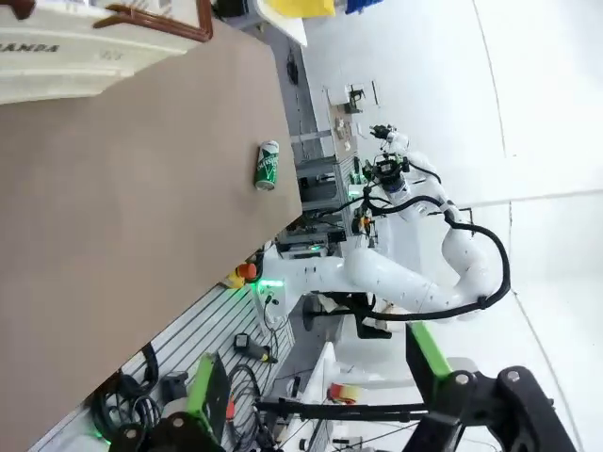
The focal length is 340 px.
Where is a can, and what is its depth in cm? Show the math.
Position in the image: (268, 165)
Edges: (265, 188), (267, 141)
Apparent size = √((267 − 265)² + (188 − 141)²) = 47 px
Actual size ≈ 12.0 cm
Depth = focal length × actual size / apparent size = 340 × 12.0 / 47 = 86.8 cm
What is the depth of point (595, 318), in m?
3.035
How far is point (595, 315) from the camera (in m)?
3.064
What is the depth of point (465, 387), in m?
0.093
